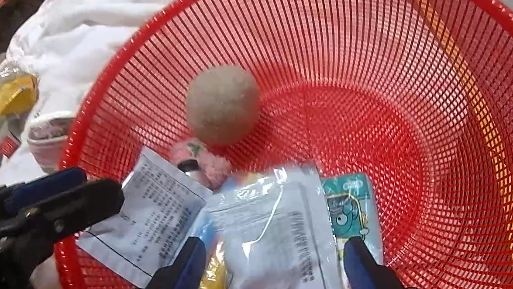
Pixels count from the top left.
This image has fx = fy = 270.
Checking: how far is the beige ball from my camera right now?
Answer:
Its depth is about 213 mm.
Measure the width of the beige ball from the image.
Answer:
I'd put it at 63 mm.
